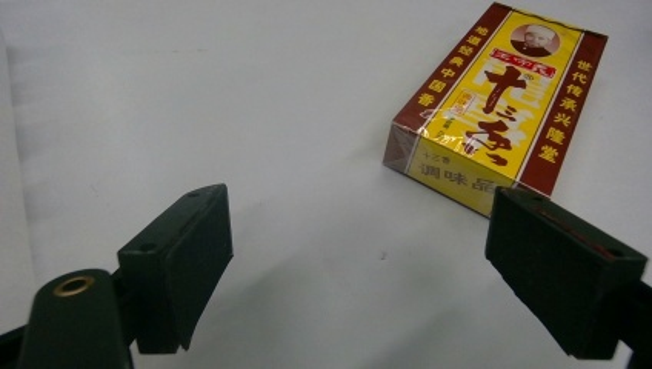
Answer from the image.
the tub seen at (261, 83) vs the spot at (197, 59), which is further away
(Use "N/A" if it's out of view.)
N/A
